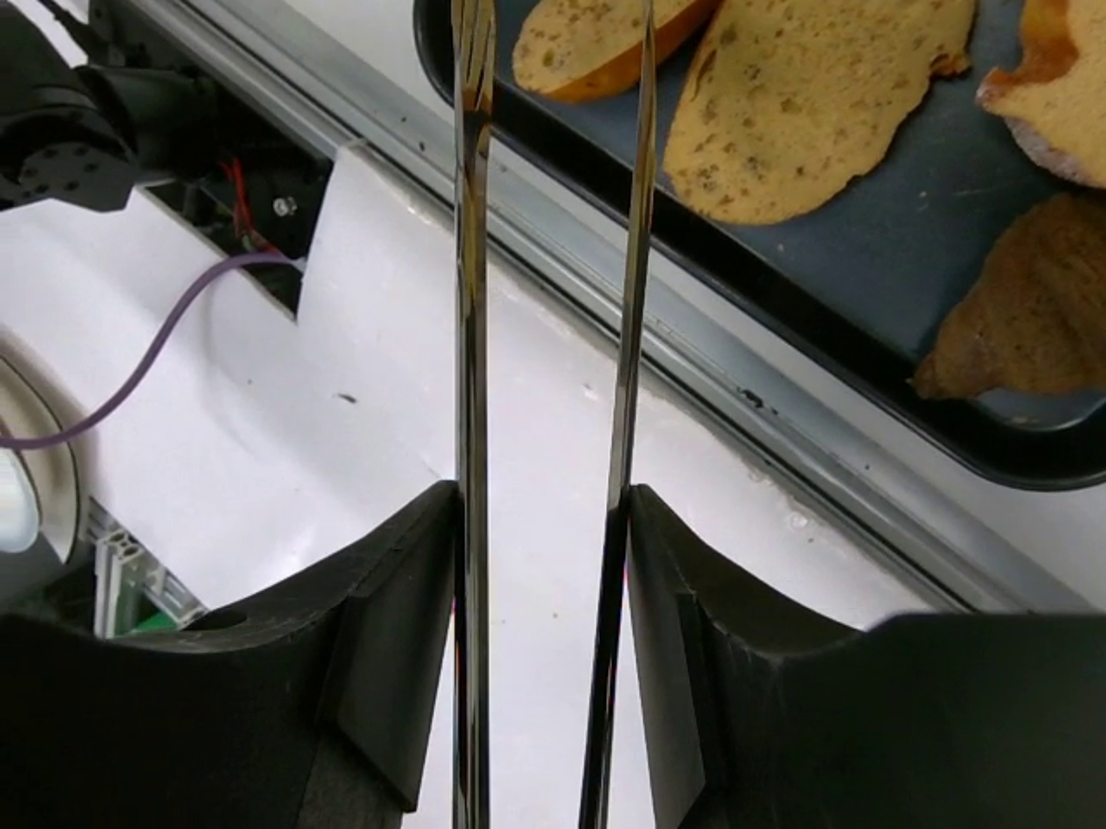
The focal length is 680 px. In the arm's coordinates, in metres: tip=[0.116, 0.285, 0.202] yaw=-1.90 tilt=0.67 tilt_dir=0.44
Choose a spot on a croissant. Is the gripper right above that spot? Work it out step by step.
Croissant: at (1027, 329)
Spot straight below the gripper: (750, 319)
Error right in the image: about 0.094 m
Error up in the image: about 0.014 m
Image right, in the arm's axes = (cos(yaw), sin(yaw)) = (cos(-1.90), sin(-1.90)) = (-0.323, -0.946)
Image up, in the arm's axes = (-sin(yaw), cos(yaw)) = (0.946, -0.323)
Move = error right * image right + error up * image up = 0.094 * (-0.323, -0.946) + 0.014 * (0.946, -0.323) = (-0.017, -0.093) m
Target = tip + move = (0.116, 0.285) + (-0.017, -0.093) = (0.099, 0.192) m
Distance to move = sqrt((-0.017)^2 + (-0.093)^2) = 0.095 m
Lined up (within 0.02 m)? 0.095 >= 0.02, so no
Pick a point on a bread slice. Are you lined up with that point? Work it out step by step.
Bread slice: at (800, 87)
Spot straight below the gripper: (750, 319)
Error right in the image: about 0.012 m
Error up in the image: about 0.086 m
Image right, in the arm's axes = (cos(yaw), sin(yaw)) = (cos(-1.90), sin(-1.90)) = (-0.323, -0.946)
Image up, in the arm's axes = (-sin(yaw), cos(yaw)) = (0.946, -0.323)
Move = error right * image right + error up * image up = 0.012 * (-0.323, -0.946) + 0.086 * (0.946, -0.323) = (0.077, -0.039) m
Target = tip + move = (0.116, 0.285) + (0.077, -0.039) = (0.193, 0.246) m
Distance to move = sqrt(0.077^2 + (-0.039)^2) = 0.086 m
Lined up (within 0.02 m)? 0.086 >= 0.02, so no
